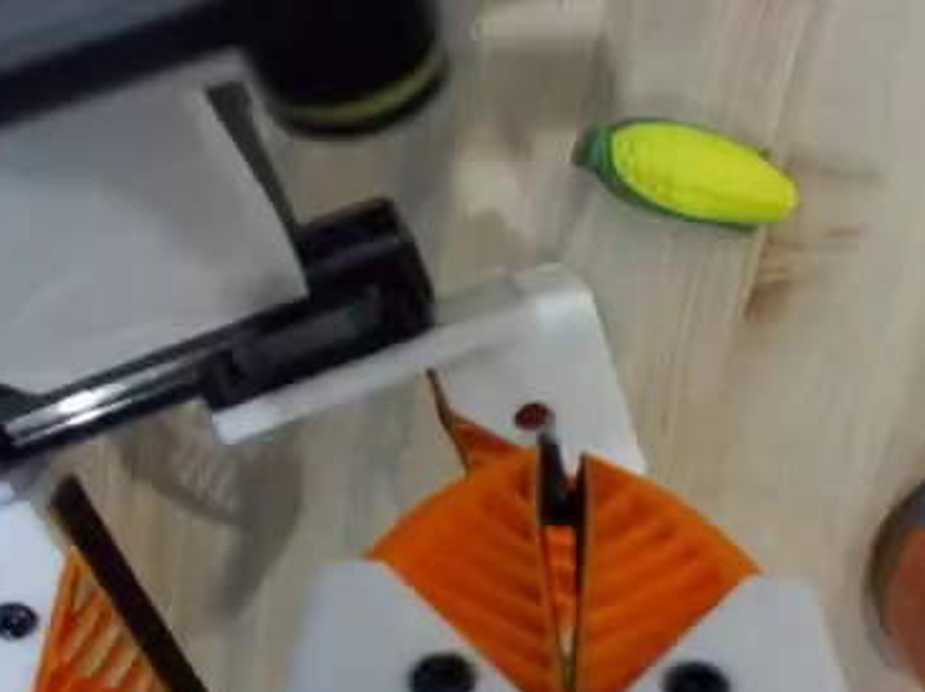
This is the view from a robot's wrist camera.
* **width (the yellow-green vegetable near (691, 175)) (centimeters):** 3.5
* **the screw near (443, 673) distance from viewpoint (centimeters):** 14.2
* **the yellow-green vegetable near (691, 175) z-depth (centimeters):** 36.0
